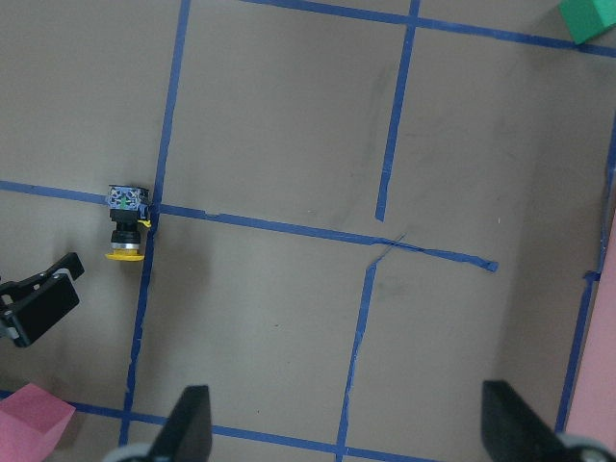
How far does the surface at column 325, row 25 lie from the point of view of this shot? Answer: About 0.479 m from the camera.
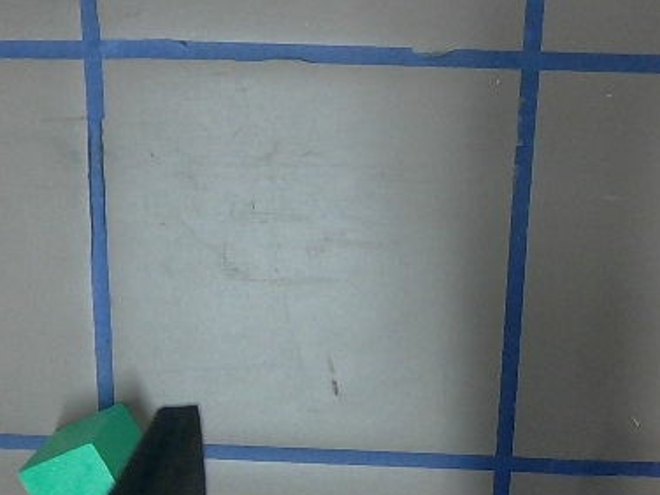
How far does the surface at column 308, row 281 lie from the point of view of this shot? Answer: About 0.468 m from the camera.
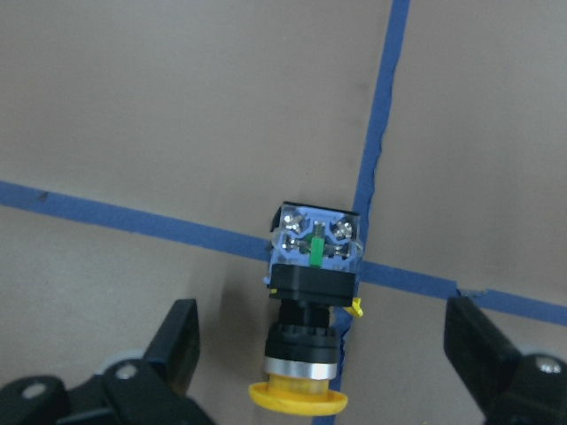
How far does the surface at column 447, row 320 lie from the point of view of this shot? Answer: About 0.142 m from the camera.
